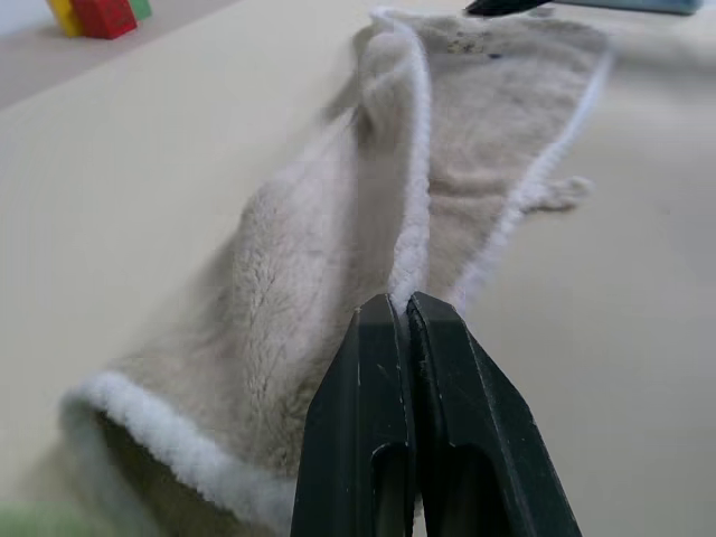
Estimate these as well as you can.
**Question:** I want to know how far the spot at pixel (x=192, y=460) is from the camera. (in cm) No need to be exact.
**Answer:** 9 cm

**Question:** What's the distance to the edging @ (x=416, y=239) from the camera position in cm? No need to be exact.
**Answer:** 11 cm

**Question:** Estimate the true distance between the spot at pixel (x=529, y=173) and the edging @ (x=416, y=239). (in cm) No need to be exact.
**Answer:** 14 cm

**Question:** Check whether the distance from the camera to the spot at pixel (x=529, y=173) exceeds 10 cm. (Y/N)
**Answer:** Y

